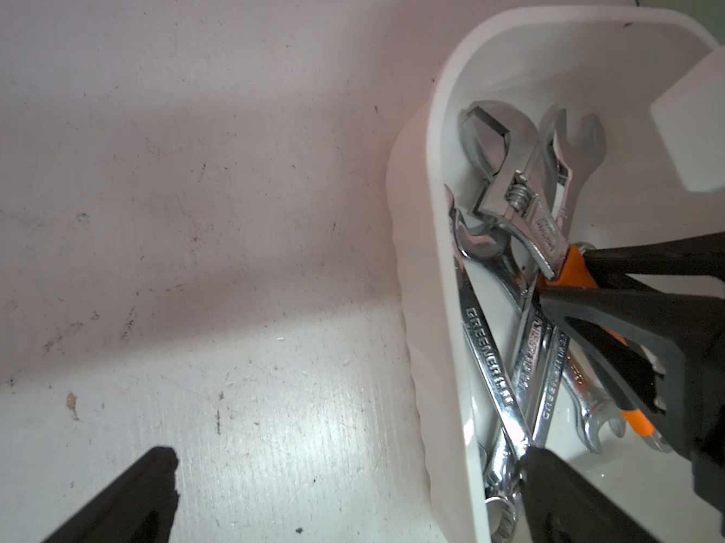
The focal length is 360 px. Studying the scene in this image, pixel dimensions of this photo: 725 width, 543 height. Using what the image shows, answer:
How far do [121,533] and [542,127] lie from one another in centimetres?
23.4

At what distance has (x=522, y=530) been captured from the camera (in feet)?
0.679

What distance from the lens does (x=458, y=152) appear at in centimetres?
19.4

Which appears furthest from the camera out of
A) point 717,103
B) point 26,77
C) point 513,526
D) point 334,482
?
point 513,526

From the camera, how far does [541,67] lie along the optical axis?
170 mm

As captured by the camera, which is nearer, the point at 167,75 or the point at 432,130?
the point at 432,130

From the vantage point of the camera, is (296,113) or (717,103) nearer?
(717,103)

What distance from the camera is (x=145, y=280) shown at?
14.8 cm

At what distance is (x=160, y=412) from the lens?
0.500ft

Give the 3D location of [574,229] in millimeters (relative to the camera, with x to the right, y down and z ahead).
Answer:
(126, -23, 222)

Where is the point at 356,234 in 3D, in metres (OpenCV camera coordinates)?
(-0.003, -0.017, 0.178)

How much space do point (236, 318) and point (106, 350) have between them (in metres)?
0.053

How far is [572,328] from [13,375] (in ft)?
0.815

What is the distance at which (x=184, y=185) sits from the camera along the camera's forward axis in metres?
0.152

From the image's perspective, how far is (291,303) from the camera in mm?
169

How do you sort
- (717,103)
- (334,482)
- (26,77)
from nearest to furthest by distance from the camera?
(717,103) < (26,77) < (334,482)

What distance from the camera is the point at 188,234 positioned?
153 mm

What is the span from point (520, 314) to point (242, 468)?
0.545ft

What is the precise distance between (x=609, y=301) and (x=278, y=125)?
165 mm

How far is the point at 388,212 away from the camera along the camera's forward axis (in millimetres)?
183

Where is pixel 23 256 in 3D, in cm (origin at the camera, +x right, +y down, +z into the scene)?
(-13.1, -0.5, 13.4)

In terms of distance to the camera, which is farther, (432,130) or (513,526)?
(513,526)

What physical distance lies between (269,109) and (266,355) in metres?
0.106
